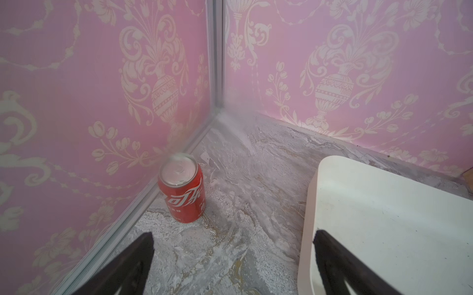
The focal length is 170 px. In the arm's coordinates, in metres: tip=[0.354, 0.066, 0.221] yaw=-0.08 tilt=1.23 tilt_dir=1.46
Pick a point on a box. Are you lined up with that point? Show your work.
Box: at (383, 217)
Spot straight below the gripper: (221, 283)
Offset right in the image ≈ 0.313 m
Offset up in the image ≈ 0.097 m
Image right, in the arm's axes = (cos(yaw), sin(yaw)) = (cos(-0.08), sin(-0.08)) = (0.997, -0.080)
Image up, in the arm's axes = (-sin(yaw), cos(yaw)) = (0.080, 0.997)
Move = offset right × image right + offset up × image up = 0.313 × (0.997, -0.080) + 0.097 × (0.080, 0.997) = (0.320, 0.072) m
New position = tip + move = (0.354, 0.066) + (0.320, 0.072) = (0.674, 0.138) m
Distance to move = √(0.320² + 0.072²) = 0.328 m
Lined up (within 0.02 m)? 0.328 ≥ 0.02, so no
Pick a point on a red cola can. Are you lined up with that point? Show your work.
Red cola can: at (183, 189)
Spot straight below the gripper: (221, 283)
Offset right in the image ≈ -0.059 m
Offset up in the image ≈ 0.083 m
Image right, in the arm's axes = (cos(yaw), sin(yaw)) = (cos(-0.08), sin(-0.08)) = (0.997, -0.080)
Image up, in the arm's axes = (-sin(yaw), cos(yaw)) = (0.080, 0.997)
Move = offset right × image right + offset up × image up = -0.059 × (0.997, -0.080) + 0.083 × (0.080, 0.997) = (-0.052, 0.087) m
New position = tip + move = (0.354, 0.066) + (-0.052, 0.087) = (0.302, 0.153) m
Distance to move = √((-0.052)² + 0.087²) = 0.101 m
Lined up (within 0.02 m)? 0.101 ≥ 0.02, so no
